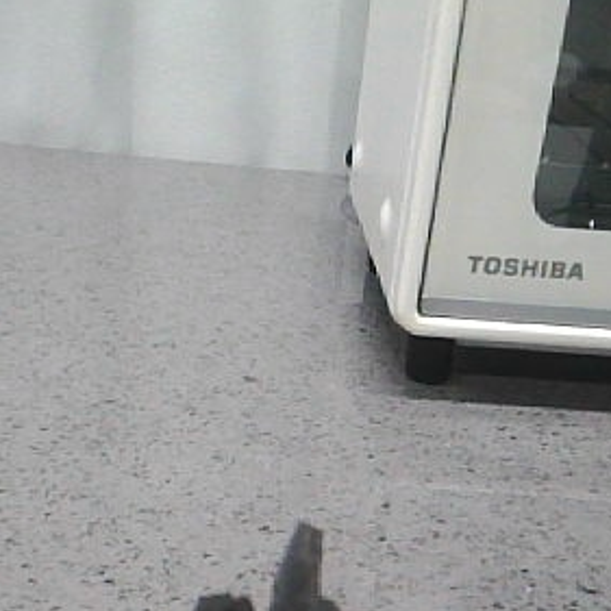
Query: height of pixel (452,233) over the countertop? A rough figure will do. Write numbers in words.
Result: six centimetres
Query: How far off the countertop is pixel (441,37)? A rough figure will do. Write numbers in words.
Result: twelve centimetres
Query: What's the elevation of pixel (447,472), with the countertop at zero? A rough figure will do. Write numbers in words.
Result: zero centimetres
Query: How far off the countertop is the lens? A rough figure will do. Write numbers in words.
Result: fifteen centimetres
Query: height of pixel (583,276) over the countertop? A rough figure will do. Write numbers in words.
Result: five centimetres
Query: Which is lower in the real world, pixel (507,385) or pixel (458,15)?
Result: pixel (507,385)
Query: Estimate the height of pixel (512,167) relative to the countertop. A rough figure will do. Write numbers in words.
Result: nine centimetres
